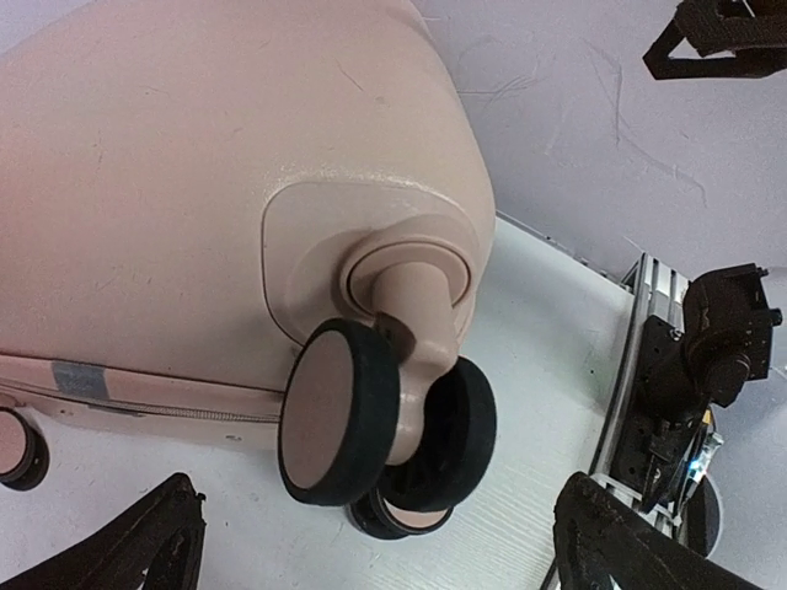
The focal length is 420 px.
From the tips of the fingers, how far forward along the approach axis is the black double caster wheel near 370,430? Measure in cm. The remaining forward travel before the fingers are even with the black double caster wheel near 370,430 is 1.7 cm.
